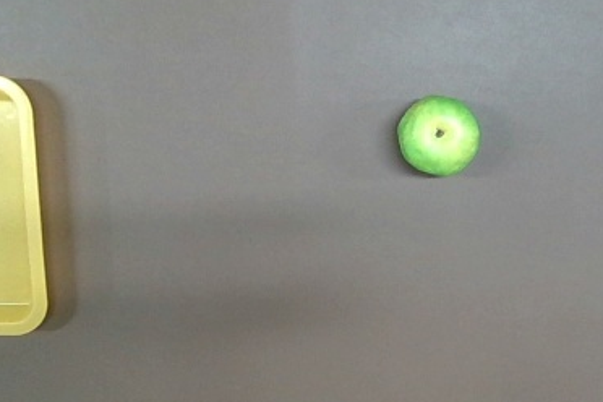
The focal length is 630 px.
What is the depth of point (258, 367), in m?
0.689
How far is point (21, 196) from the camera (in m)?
0.647
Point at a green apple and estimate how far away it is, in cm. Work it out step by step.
Location: (438, 130)
Edges: (410, 106), (467, 164)
Apparent span = sqrt((467 - 410)^2 + (164 - 106)^2) = 81 px
True span: about 7.6 cm
Depth = focal length * true span / apparent span = 630 * 7.6 / 81 = 59.1 cm
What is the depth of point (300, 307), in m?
0.677
